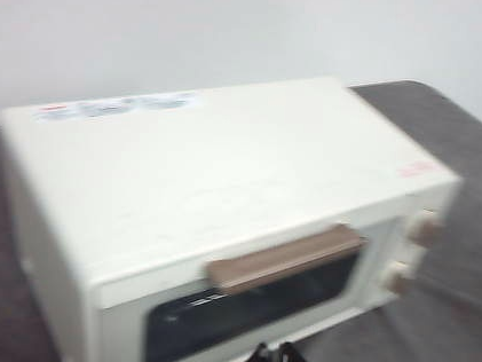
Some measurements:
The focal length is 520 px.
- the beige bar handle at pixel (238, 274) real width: 2.4 centimetres
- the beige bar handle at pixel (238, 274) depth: 35.6 centimetres
